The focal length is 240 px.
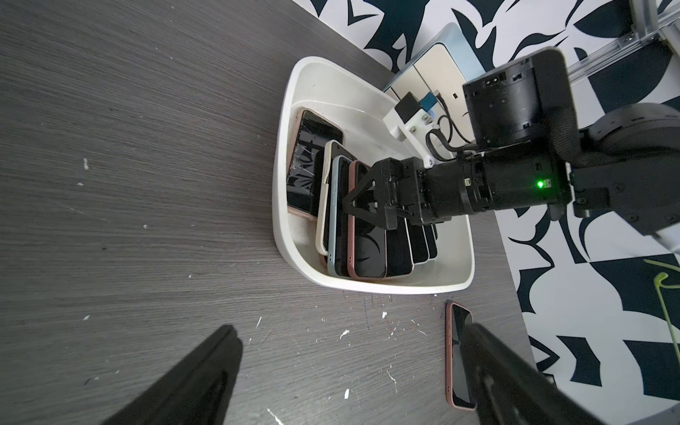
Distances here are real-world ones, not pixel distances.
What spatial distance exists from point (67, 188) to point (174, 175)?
0.240 feet

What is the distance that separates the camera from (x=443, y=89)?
16.91 inches

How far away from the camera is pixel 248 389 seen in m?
0.228

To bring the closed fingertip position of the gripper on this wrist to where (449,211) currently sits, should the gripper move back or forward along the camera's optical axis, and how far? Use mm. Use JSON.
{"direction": "forward", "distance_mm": 148}

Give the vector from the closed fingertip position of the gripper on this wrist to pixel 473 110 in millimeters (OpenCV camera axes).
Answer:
(107, -124, 103)

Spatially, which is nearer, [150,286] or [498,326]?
[150,286]

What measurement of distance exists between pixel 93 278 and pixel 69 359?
0.171 feet

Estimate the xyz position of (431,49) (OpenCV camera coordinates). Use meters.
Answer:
(0.144, -0.245, 0.400)

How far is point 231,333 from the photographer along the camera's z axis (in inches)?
3.71

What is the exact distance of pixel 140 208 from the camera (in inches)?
8.61

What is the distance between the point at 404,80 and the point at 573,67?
0.542 metres

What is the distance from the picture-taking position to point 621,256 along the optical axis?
1.809 feet

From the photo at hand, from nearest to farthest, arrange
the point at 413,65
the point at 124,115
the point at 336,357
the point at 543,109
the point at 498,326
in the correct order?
the point at 543,109, the point at 124,115, the point at 336,357, the point at 413,65, the point at 498,326

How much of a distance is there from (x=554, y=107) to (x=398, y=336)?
31.7cm

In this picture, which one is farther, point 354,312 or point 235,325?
point 354,312

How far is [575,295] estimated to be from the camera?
0.606m

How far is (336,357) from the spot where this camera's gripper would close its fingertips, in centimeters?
23.0

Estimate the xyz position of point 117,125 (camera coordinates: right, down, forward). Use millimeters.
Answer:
(-219, -71, 226)

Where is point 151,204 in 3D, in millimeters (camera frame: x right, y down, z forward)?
(-184, 0, 224)

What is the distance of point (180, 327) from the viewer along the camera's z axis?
8.31 inches

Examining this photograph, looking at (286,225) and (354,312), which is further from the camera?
(354,312)

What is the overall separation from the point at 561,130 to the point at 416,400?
1.172 ft

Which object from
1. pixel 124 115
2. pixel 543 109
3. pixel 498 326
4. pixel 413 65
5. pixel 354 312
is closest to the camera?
pixel 543 109

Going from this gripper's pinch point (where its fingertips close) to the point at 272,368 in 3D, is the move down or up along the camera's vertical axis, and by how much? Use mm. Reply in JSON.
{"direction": "down", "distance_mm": 108}

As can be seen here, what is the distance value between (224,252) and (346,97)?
27.9 cm

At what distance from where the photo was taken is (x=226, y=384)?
9.0 cm

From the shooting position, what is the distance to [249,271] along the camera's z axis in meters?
0.259
